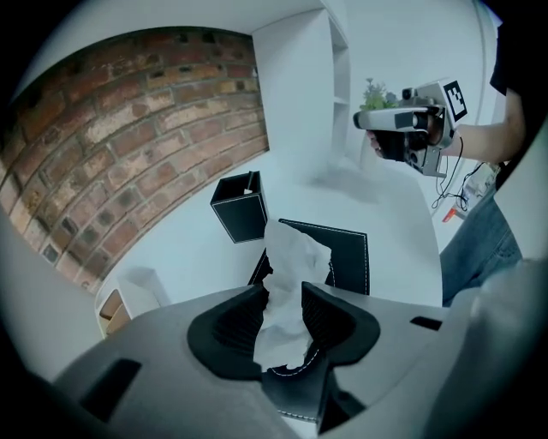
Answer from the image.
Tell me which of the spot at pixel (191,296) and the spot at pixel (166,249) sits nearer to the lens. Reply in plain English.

That would be the spot at pixel (191,296).

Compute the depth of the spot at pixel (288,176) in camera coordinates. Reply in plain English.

Somewhere near 43.3 cm.

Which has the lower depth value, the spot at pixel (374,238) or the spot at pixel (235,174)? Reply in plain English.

The spot at pixel (374,238) is closer to the camera.

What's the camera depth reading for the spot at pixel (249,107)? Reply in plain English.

Maybe 37.6 cm.

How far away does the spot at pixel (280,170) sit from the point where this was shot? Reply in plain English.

Maybe 46.6 cm.

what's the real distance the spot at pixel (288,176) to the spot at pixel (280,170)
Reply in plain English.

Close to 5.5 cm.

